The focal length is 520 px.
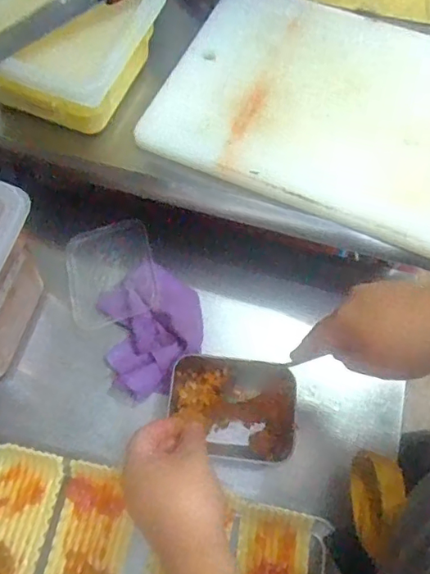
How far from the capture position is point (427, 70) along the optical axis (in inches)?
24.55

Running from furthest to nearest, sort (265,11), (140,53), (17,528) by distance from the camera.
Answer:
1. (265,11)
2. (140,53)
3. (17,528)

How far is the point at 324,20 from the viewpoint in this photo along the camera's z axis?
65.3 cm

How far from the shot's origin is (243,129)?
23.07 inches

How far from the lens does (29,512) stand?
540 millimetres

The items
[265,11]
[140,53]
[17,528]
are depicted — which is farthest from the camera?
[265,11]

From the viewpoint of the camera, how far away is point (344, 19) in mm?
654

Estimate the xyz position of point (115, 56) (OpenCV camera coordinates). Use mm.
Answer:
(-100, -234, 515)

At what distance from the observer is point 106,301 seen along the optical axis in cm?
62.9

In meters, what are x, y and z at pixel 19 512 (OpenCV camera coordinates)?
(-0.203, 0.233, 0.538)

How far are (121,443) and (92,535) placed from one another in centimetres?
9.4

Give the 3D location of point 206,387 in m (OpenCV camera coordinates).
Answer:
(-0.010, 0.111, 0.580)

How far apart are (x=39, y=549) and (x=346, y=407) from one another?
360mm

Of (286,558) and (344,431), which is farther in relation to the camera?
(344,431)

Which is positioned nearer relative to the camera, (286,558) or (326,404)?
(286,558)

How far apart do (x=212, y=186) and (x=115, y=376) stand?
0.799ft

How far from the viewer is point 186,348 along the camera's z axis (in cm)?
59.0

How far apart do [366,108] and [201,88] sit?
195 mm

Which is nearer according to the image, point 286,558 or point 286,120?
point 286,558

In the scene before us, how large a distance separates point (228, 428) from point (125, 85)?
15.77 inches

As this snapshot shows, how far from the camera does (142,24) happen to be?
0.538 meters

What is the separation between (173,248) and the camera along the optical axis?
659mm

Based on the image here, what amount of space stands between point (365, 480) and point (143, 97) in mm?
470
